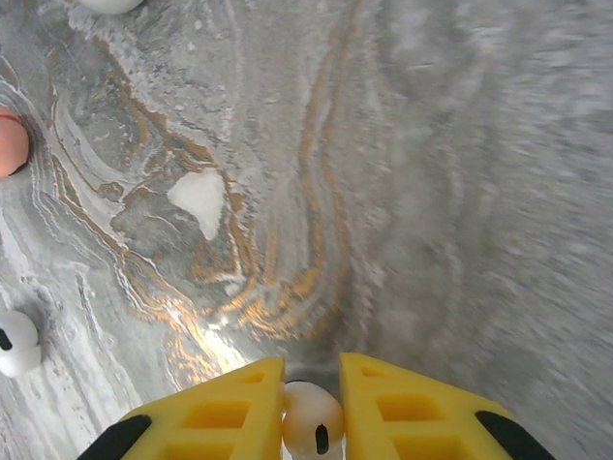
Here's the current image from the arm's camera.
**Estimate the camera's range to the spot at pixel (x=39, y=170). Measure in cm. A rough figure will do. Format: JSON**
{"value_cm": 13}

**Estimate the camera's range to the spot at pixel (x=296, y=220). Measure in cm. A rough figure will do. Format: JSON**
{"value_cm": 11}

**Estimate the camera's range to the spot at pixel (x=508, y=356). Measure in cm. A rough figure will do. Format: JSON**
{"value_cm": 9}

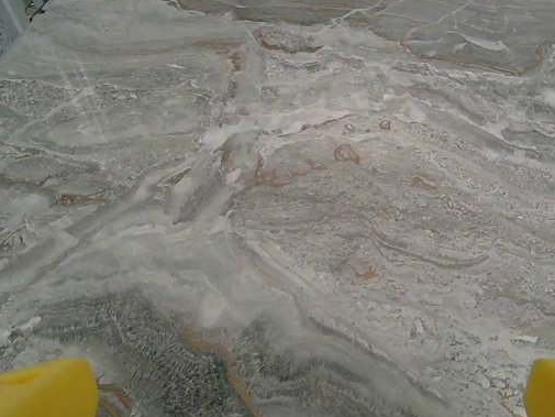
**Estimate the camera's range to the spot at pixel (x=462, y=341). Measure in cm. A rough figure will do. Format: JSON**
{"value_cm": 16}

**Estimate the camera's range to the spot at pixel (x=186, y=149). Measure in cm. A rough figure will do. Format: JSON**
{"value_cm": 24}

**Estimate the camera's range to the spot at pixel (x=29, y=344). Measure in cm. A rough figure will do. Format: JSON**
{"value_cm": 17}

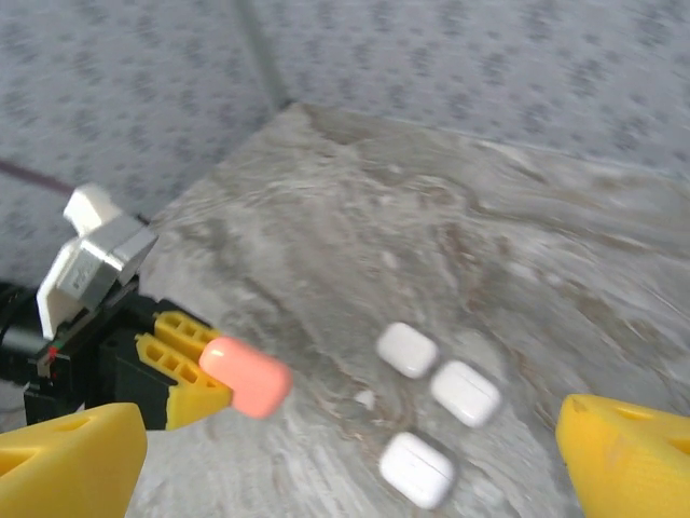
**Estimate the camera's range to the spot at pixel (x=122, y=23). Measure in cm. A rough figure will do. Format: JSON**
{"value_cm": 66}

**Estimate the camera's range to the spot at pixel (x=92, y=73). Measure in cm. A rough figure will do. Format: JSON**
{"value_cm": 65}

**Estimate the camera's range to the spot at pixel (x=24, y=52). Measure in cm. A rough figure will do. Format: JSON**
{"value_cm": 58}

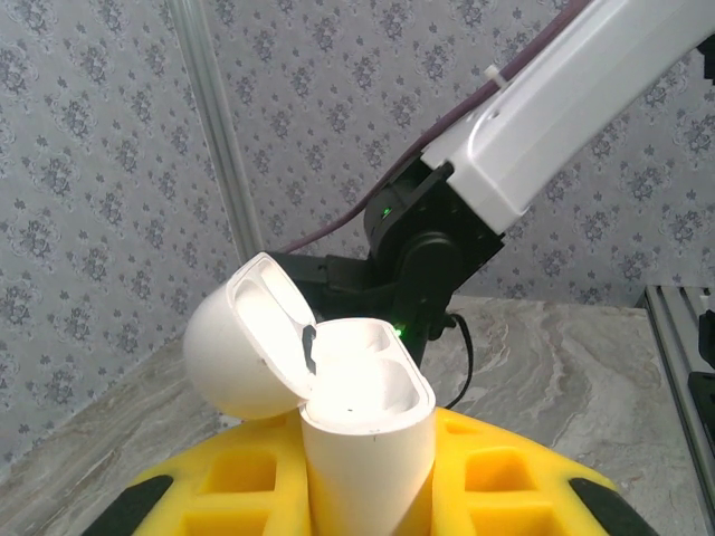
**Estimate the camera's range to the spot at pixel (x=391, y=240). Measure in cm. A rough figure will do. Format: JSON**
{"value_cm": 24}

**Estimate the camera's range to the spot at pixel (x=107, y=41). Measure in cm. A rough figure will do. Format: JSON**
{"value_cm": 64}

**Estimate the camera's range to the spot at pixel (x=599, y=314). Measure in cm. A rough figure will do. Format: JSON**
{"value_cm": 63}

